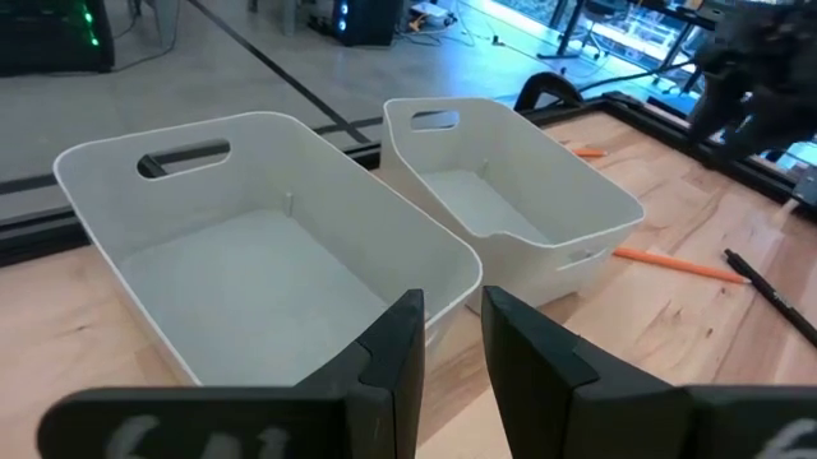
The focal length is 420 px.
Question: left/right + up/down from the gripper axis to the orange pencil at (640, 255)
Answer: Move the gripper 21 cm right and 10 cm down.

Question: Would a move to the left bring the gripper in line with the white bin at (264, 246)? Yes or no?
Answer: yes

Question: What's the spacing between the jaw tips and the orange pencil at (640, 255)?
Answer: Close to 36 cm.

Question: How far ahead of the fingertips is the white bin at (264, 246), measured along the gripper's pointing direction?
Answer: Estimated 18 cm.

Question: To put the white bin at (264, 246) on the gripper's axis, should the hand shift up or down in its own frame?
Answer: In the tool frame, pointing straight at the white bin at (264, 246) requires the gripper to move down.

